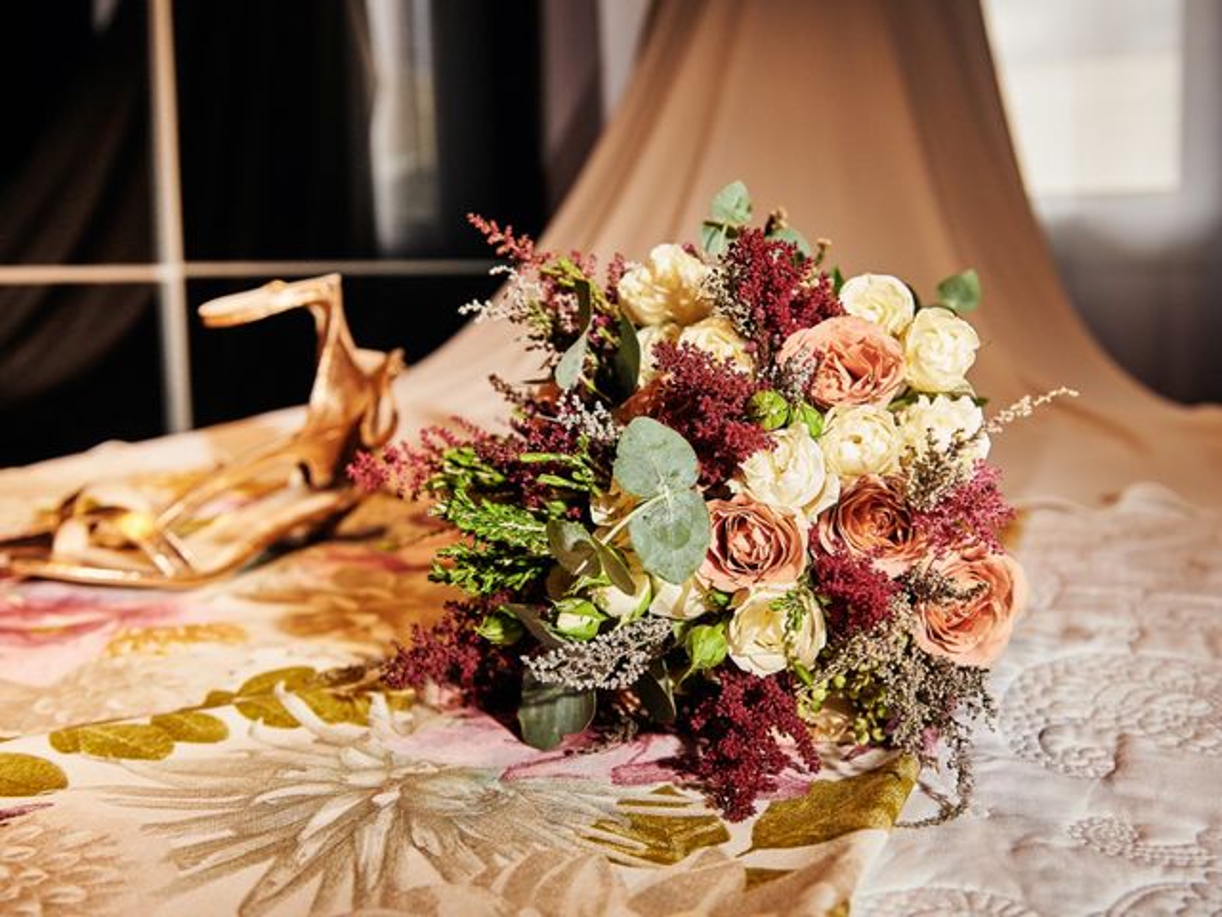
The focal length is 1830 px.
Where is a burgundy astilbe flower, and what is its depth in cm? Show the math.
Position in the image: (747, 740)
Edges: (726, 816), (768, 677)
Apparent span = sqrt((768 - 726)^2 + (816 - 677)^2) = 145 px
Actual span ≈ 7.4 cm
Distance from the camera = focal length * actual span / apparent span = 1830 * 7.4 / 145 = 93.4 cm
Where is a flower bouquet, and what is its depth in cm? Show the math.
Position in the image: (720, 509)
Edges: (354, 469), (1018, 566)
Apparent span = sqrt((1018 - 354)^2 + (566 - 469)^2) = 671 px
Actual span ≈ 35.1 cm
Distance from the camera = focal length * actual span / apparent span = 1830 * 35.1 / 671 = 95.7 cm
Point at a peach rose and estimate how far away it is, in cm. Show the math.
Position in the image: (848, 362)
Edges: (785, 341), (902, 379)
Apparent span = sqrt((902 - 785)^2 + (379 - 341)^2) = 123 px
Actual span ≈ 6.4 cm
Distance from the camera = focal length * actual span / apparent span = 1830 * 6.4 / 123 = 95.2 cm
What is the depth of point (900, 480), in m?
0.95
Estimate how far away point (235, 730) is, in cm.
101.5
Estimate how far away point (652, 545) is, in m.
0.89
